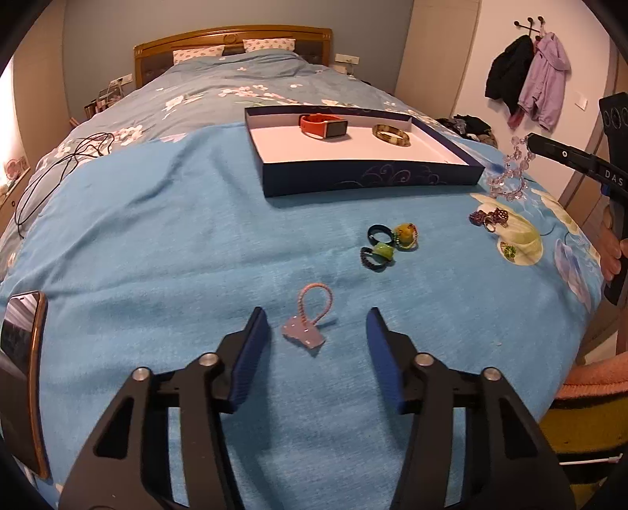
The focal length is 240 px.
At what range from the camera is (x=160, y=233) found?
0.157 m

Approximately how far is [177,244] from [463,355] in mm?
207

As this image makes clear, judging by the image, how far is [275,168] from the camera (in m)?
0.181

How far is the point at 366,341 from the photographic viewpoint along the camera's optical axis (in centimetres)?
12.6

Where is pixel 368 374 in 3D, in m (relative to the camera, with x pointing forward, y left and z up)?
(0.113, -0.027, -0.063)

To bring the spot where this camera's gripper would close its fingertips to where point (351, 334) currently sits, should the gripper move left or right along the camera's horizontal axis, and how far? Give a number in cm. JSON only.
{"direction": "right", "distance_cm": 1.9}

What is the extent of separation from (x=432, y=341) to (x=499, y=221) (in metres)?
0.203

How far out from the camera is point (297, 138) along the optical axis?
0.949 ft

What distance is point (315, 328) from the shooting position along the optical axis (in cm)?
12.6

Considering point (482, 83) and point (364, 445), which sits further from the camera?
point (482, 83)

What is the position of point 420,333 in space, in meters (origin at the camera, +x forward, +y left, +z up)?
(0.132, -0.063, -0.049)

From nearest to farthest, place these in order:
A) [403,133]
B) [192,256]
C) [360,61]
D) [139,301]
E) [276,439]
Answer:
[276,439] < [139,301] < [192,256] < [403,133] < [360,61]

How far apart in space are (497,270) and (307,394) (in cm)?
19.4

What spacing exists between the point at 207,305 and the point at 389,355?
0.100 m

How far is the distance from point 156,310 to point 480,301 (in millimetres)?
223

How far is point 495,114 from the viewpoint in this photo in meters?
1.207

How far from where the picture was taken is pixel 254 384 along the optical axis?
0.103 metres

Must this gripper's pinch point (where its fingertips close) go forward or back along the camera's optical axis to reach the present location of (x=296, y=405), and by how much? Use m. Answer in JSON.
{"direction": "back", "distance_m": 0.032}

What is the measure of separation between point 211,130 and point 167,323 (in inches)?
11.12

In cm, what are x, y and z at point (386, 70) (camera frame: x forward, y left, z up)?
(200.0, -75.7, 199.0)

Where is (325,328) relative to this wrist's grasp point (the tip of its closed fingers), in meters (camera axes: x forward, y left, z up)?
(-0.002, -0.005, -0.006)

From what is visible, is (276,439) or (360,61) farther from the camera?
(360,61)

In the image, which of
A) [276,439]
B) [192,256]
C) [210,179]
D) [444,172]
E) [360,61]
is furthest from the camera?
[360,61]

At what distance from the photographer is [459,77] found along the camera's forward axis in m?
1.366

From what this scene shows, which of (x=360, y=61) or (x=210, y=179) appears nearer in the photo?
(x=210, y=179)

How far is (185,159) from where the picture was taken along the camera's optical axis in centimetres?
22.9

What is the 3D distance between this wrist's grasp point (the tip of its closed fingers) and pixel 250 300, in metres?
0.038
